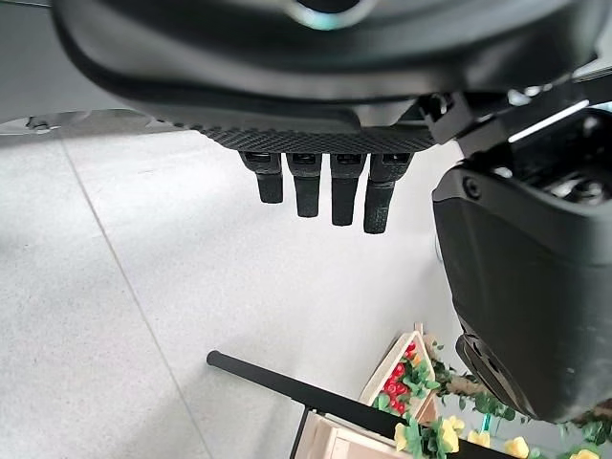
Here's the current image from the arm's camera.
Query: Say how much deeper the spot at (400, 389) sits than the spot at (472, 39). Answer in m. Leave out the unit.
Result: 1.168
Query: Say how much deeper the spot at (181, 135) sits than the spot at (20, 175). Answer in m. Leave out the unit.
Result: 0.204
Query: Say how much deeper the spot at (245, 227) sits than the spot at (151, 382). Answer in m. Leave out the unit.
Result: 0.196
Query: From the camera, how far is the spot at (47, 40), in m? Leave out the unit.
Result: 0.242
